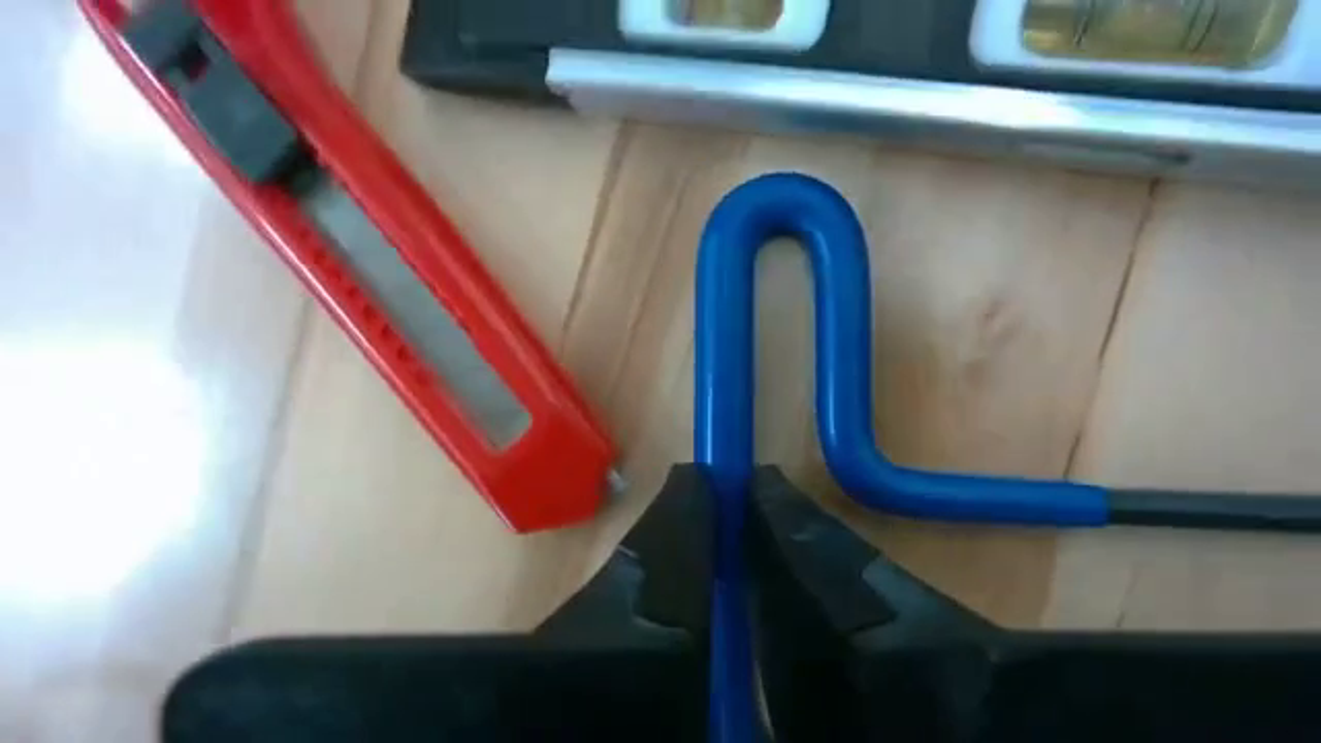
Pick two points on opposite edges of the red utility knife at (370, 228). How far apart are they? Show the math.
Actual size ≈ 2.7 cm
Edges: (306, 282), (420, 187)
Apparent size = √((420 − 306)² + (282 − 187)²) = 148 px
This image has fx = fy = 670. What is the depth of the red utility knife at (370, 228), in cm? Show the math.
Depth = focal length × actual size ÷ apparent size = 670 × 2.7 ÷ 148 = 12.2 cm
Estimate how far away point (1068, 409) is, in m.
0.10
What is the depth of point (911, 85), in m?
0.09
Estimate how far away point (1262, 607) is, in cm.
9.2
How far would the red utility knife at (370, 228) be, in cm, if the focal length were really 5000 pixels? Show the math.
Depth = focal length × actual size ÷ apparent size = 5000 × 2.7 ÷ 148 = 91.2 cm
